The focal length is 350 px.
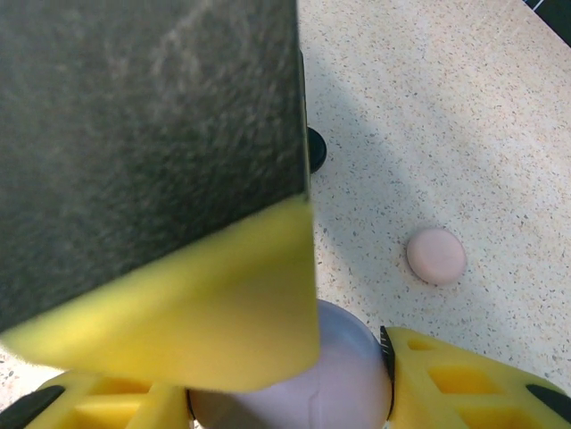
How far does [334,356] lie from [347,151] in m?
0.287

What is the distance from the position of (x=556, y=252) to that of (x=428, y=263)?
5.86 inches

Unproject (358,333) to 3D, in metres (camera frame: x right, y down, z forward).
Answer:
(0.016, 0.025, 0.076)

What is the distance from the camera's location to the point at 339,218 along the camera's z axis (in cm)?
30.8

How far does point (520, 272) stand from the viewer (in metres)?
0.317

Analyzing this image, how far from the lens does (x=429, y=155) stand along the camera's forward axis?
1.160 ft

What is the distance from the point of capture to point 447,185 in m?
0.342

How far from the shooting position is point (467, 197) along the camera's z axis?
0.340 m

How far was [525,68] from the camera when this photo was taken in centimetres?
43.3

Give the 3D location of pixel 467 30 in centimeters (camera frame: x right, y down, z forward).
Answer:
(23.3, -24.0, 44.4)

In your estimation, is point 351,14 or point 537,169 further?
point 351,14

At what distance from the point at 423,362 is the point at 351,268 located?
22.5cm

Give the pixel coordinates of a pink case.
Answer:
(435,255)

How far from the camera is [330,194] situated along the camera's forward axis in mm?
316

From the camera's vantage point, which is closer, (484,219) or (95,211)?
(95,211)

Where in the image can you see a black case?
(314, 148)

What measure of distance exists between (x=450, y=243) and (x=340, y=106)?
17.2cm

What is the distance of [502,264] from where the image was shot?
1.041 ft

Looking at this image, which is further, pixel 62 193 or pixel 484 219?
pixel 484 219
